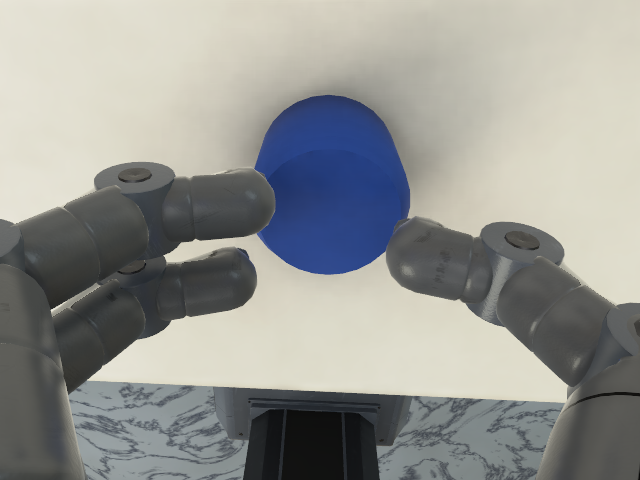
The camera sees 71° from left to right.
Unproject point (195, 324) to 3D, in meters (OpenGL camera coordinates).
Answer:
(-0.060, -0.041, -0.219)

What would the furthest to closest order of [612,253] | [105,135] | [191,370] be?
[191,370] > [612,253] > [105,135]

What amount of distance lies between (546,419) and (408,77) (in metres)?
1.585

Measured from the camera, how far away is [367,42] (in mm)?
151

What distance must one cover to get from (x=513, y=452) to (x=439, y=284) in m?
1.717

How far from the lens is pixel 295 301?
0.211 metres

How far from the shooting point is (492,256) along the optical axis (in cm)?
10.0

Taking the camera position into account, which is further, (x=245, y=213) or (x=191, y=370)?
(x=191, y=370)

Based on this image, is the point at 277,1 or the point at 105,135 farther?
the point at 105,135

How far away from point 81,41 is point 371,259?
0.397ft

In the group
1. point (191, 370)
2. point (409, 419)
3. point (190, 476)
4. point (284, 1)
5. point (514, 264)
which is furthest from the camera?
point (190, 476)

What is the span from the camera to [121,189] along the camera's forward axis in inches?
3.52

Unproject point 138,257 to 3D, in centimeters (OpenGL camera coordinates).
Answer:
(-3.8, -0.4, -9.3)

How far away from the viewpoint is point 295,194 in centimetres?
13.4

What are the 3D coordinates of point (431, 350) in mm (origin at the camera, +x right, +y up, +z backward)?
(56, -56, -227)

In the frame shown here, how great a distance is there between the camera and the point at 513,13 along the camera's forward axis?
14.6 cm

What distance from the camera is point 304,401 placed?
99.4 cm

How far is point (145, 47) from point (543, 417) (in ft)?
5.315

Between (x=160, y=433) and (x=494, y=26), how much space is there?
5.333ft

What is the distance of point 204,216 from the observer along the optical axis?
0.314 ft

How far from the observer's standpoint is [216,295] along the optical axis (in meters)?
0.109

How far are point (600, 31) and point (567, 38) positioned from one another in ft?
0.034

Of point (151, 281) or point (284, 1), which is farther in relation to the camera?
point (284, 1)
